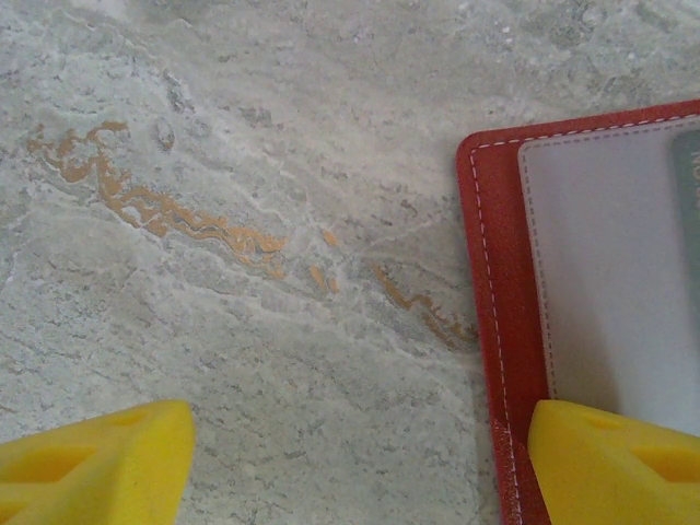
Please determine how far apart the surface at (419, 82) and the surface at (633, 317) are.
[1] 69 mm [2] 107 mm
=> 1
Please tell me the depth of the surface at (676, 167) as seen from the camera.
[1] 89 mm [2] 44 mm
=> 1
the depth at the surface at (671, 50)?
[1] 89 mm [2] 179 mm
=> 1
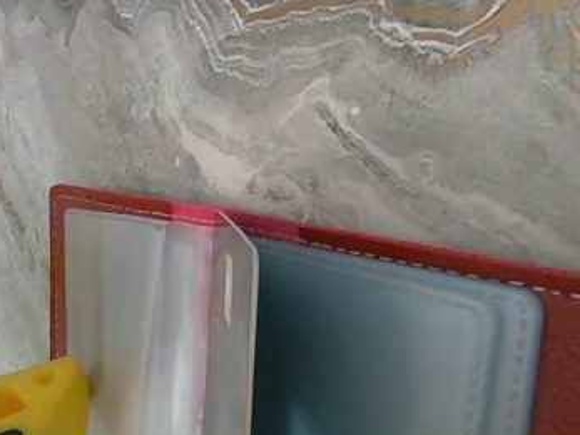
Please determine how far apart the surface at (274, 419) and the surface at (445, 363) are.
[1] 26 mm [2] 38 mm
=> 2
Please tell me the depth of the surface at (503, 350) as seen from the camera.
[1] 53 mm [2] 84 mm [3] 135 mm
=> 2
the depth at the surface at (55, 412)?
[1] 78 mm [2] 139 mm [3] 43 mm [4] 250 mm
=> 2
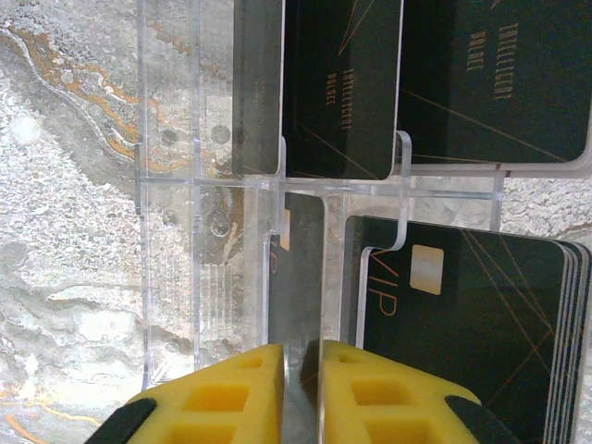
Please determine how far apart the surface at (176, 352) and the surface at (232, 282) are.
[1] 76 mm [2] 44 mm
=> 2
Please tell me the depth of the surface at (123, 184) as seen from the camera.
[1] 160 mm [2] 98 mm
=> 1
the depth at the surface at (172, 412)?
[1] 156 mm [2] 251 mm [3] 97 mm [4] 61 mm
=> 4
